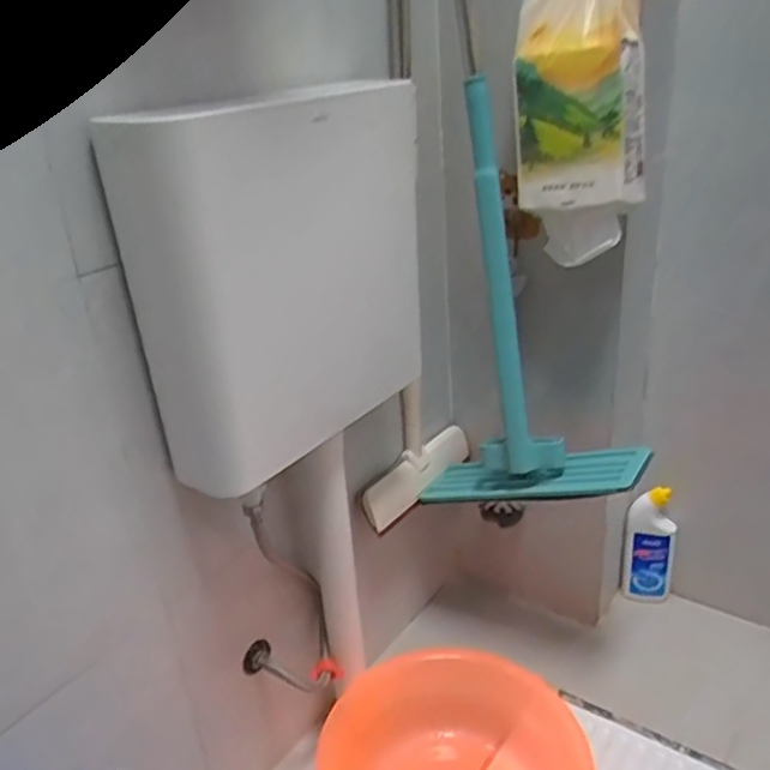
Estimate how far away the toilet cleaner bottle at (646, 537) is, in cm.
125.7
